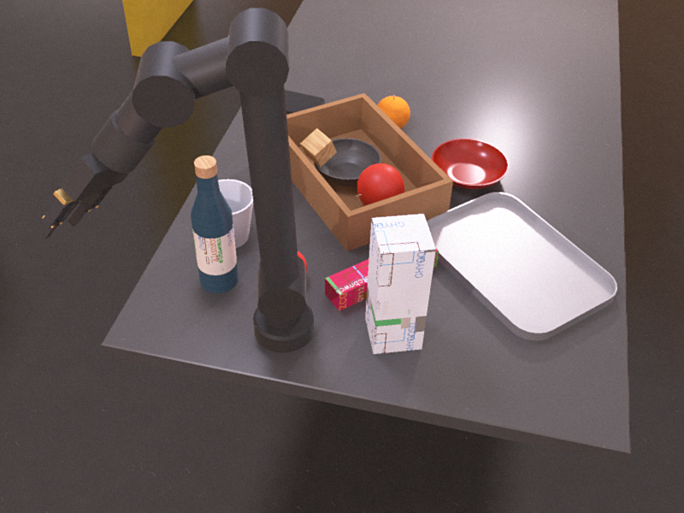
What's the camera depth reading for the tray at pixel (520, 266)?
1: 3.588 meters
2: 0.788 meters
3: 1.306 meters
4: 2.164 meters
3
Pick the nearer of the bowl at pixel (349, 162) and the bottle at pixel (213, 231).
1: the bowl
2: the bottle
2
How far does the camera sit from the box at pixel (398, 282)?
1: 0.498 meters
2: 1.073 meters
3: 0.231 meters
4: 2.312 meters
2
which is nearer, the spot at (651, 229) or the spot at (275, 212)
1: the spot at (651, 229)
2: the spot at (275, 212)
2
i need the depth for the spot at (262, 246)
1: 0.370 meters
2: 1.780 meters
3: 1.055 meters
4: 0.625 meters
3
